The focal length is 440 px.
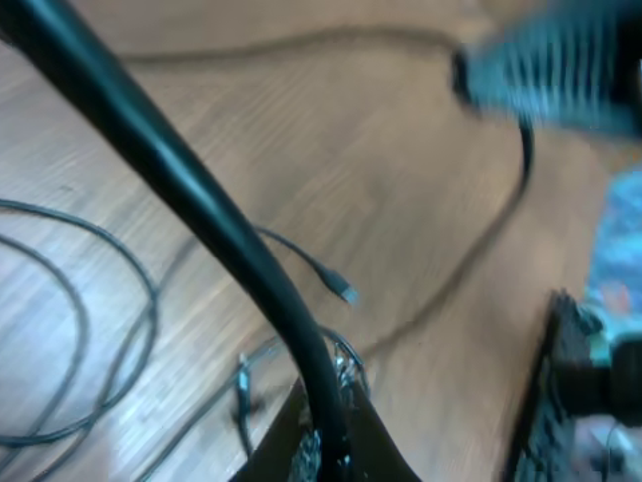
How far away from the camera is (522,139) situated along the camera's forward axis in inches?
28.06

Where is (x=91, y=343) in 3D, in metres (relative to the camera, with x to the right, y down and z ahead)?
(-0.162, 0.073, 0.311)

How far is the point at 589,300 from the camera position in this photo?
3.775 feet

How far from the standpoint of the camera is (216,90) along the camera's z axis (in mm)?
432

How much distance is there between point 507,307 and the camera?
22.05 inches

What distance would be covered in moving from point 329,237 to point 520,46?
0.313 m

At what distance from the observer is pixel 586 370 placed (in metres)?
0.479

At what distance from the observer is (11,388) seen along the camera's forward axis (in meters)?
0.281

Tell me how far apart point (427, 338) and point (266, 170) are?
0.814ft

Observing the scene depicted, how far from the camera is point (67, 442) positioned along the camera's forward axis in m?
0.287

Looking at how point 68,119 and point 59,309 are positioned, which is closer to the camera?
point 59,309

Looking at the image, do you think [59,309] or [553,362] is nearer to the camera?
[59,309]

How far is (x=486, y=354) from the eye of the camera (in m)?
0.513

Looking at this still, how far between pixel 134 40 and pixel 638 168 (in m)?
0.946

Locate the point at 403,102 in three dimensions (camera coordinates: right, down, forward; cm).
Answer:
(11.1, -18.6, 58.0)

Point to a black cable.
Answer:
(174, 176)

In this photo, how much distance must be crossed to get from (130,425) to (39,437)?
5.4 cm

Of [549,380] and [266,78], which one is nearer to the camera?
[266,78]
